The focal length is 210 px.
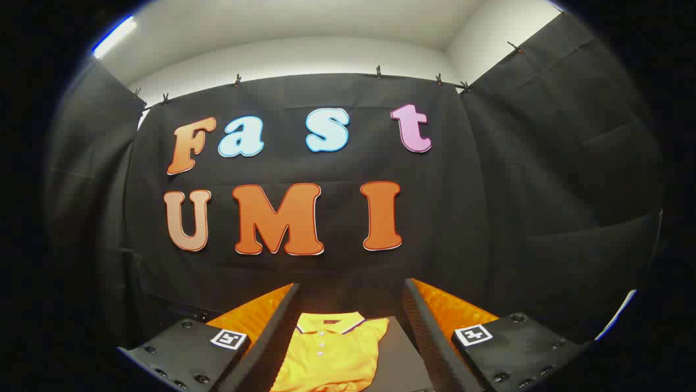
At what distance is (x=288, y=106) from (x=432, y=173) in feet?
2.784

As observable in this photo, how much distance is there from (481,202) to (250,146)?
1.240 metres

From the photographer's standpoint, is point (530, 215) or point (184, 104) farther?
point (184, 104)

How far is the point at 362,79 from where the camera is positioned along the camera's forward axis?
112.5 centimetres

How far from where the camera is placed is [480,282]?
91.3 centimetres

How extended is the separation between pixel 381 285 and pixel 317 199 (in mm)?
514

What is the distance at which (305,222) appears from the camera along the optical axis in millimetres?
882

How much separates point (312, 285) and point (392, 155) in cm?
77.3

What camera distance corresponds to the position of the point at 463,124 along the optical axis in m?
1.115

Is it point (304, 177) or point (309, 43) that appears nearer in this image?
point (304, 177)

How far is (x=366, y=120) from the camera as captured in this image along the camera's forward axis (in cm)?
104.0

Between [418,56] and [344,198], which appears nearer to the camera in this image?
[344,198]

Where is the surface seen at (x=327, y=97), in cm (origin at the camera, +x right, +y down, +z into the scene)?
(-11.2, -61.4, 106.0)

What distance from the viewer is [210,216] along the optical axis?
83.8 centimetres

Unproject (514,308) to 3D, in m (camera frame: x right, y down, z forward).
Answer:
(0.846, 0.661, 0.694)

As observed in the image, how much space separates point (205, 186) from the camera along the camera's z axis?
0.871m

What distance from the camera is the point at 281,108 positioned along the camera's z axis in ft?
3.335

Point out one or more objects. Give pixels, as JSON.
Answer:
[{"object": "dark bench", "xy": [396, 359]}]
